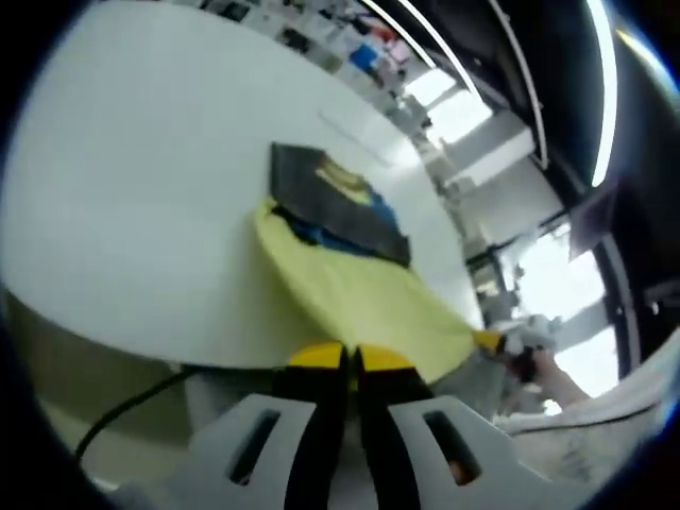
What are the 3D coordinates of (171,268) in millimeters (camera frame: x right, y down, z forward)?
(-172, 19, 169)

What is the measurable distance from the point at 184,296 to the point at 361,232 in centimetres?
29.5

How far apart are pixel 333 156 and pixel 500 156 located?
4707 mm

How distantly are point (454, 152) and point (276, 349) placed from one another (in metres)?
5.084

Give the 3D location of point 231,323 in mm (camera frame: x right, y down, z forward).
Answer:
(-117, 74, 193)

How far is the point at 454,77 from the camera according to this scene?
5.240m

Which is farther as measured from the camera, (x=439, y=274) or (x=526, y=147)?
(x=526, y=147)

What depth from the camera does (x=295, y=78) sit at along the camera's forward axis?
22.93 inches

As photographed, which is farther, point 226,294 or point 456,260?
point 456,260

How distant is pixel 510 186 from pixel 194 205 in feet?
18.942

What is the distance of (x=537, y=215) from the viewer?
12.050 ft

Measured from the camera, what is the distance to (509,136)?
321.6cm

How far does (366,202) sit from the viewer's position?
0.462 m

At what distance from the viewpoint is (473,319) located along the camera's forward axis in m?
0.688

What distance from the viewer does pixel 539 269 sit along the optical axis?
3.322 m

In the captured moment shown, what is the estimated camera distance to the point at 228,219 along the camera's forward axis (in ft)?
0.791

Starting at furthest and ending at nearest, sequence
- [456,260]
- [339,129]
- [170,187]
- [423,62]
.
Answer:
[423,62]
[456,260]
[339,129]
[170,187]
